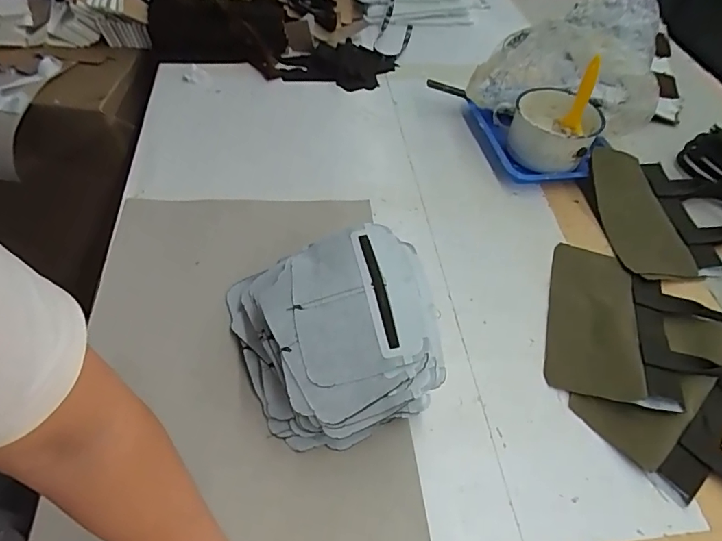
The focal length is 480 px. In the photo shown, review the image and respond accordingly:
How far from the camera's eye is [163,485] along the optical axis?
0.337 m

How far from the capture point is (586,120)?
0.817 meters

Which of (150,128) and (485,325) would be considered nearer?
(485,325)

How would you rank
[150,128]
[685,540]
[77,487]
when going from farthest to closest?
[150,128], [685,540], [77,487]

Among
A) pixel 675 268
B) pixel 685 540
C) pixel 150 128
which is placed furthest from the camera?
pixel 150 128

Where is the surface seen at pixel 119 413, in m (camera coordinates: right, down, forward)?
(-0.157, 0.093, 0.314)

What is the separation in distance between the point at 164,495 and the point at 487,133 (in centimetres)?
71.3

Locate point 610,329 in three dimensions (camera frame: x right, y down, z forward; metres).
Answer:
(0.318, 0.075, 0.600)

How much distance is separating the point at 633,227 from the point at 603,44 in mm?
285

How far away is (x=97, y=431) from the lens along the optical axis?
306mm

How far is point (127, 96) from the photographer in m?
0.940

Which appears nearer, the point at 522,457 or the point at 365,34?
the point at 522,457

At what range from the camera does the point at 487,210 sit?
80.0 cm

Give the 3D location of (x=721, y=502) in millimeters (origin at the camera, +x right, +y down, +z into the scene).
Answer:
(376, 243, 488)

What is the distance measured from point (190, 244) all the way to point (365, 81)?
1.679 ft

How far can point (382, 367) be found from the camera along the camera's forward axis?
1.564 ft

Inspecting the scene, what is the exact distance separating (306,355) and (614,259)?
48.0cm

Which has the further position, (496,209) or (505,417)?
(496,209)

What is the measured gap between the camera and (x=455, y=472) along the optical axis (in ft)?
1.645

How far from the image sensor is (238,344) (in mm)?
568

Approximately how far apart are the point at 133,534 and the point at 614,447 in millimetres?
478

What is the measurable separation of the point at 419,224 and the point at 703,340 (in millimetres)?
408

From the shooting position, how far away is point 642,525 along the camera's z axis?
18.81 inches
